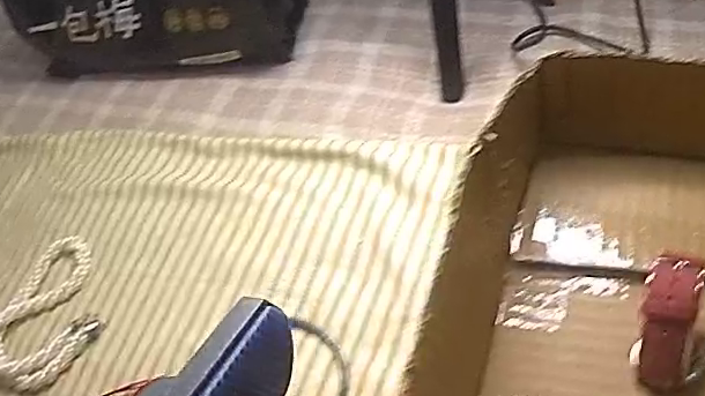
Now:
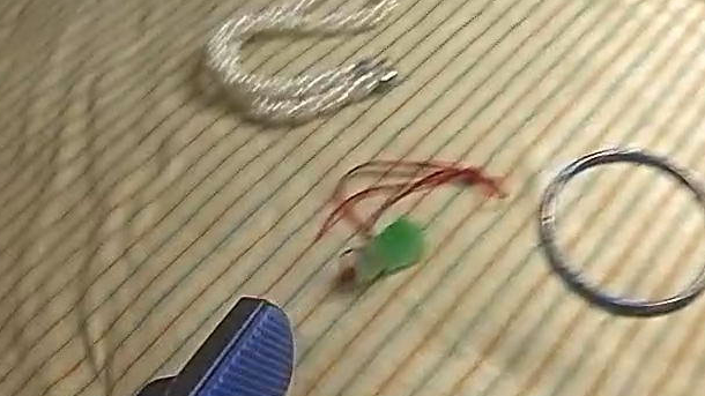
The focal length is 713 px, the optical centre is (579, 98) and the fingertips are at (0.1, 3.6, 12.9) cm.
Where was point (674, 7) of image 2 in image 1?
[283, 178]
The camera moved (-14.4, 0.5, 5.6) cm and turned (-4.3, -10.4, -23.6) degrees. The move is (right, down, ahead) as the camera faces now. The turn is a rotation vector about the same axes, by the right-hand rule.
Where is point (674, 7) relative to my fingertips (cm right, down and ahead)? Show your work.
In image 1: (283, 178)
Lens distortion: too large to triangulate
Depth ≈ 34.9 cm
Right of the camera = (x − centre x) × depth / focal length = (674 − 579) × 34.9 / 713 = 4.7 cm
Down from the camera = (y − centre y) × depth / focal length = (7 − 98) × 34.9 / 713 = -4.5 cm
From the fingertips = (right, down, depth) − fingertips = (4.7, -4.5, 34.9) − (0.1, 3.6, 12.9) = (4.6, -8.1, 22.0) cm
If I closed now, would that point be between the fingertips? no
